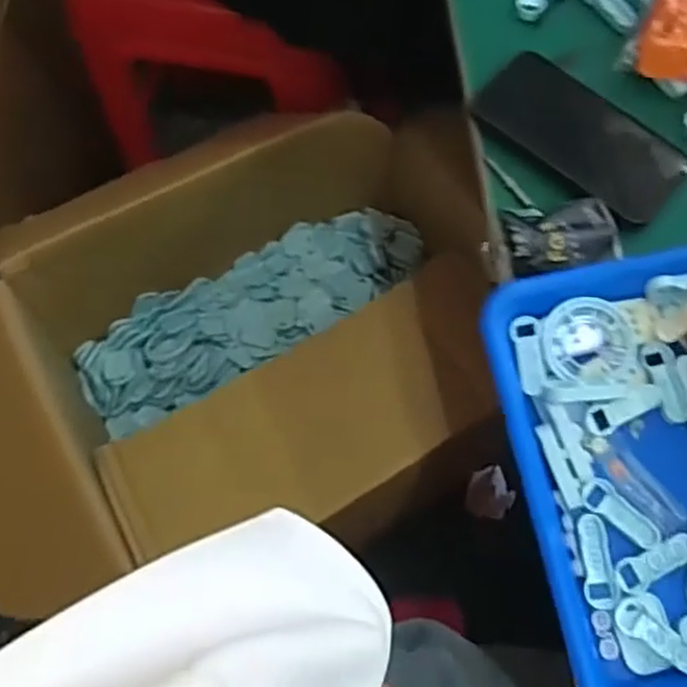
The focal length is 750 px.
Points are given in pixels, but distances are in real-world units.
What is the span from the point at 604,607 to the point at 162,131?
113.1cm

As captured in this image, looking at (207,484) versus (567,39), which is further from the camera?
(207,484)

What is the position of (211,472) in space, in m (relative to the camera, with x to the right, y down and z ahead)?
(-0.108, 0.108, 0.647)

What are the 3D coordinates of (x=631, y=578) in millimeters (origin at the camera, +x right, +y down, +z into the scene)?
(165, 133, 418)

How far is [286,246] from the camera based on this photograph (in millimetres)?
927

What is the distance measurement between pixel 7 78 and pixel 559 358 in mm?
812

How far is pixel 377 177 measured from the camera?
85.6 centimetres

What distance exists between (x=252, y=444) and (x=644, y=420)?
1.104 feet

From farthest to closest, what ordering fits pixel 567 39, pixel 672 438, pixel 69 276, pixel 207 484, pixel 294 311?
pixel 294 311 → pixel 69 276 → pixel 207 484 → pixel 567 39 → pixel 672 438

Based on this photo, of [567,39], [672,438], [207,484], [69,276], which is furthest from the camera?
[69,276]

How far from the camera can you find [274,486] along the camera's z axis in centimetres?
63.3

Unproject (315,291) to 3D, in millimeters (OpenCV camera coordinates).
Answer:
(-31, -64, 910)

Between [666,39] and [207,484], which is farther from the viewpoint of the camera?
[207,484]

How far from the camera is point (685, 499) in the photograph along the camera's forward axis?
1.402ft

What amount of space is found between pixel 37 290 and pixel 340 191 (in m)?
0.35

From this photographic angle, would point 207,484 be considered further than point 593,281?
Yes

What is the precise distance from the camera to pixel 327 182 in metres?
0.86

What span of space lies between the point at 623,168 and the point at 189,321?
52.7 cm

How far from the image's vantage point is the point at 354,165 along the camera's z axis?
2.733 feet

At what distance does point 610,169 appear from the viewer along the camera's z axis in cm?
58.7

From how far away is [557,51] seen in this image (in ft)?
1.75

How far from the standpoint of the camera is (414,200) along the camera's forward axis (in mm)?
851

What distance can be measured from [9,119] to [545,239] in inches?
30.97
